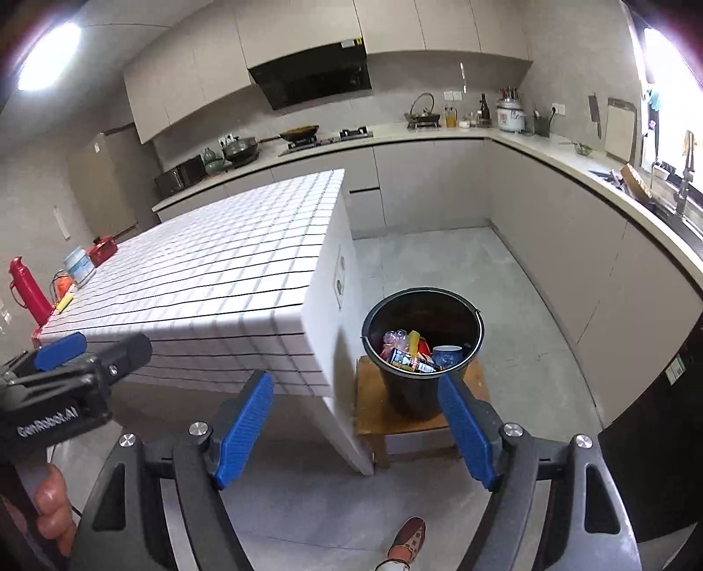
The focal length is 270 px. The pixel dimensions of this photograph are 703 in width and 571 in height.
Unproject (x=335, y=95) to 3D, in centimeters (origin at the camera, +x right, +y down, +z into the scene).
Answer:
(-14.8, -177.9, 182.4)

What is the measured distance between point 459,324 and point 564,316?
98.1cm

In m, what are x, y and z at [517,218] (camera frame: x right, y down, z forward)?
(1.051, -0.542, 1.441)

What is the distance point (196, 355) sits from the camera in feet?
1.27

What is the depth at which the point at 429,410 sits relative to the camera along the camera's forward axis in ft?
1.89

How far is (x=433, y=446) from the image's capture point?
2.998 feet

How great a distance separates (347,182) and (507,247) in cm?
128.9

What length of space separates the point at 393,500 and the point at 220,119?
10.107 ft

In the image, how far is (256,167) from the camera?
180.5cm

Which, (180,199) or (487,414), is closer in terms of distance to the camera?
(487,414)

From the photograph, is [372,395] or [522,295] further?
[522,295]

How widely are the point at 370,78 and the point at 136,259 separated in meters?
2.20

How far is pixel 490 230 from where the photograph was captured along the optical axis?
1960 mm

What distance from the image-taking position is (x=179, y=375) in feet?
1.45

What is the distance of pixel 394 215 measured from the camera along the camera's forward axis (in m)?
2.04

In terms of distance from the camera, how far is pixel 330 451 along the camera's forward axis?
996 millimetres

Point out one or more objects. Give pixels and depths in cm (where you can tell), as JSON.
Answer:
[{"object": "collected trash", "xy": [411, 354]}, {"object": "black plastic bucket", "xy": [466, 316], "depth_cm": 55.1}, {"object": "tall red flask", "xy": [29, 286]}, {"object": "low wooden stool", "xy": [374, 413], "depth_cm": 66.2}, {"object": "blue-and-white paper cup", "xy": [447, 355], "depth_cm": 57.9}]

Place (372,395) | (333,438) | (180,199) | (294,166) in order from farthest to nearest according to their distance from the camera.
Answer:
(180,199) → (294,166) → (372,395) → (333,438)
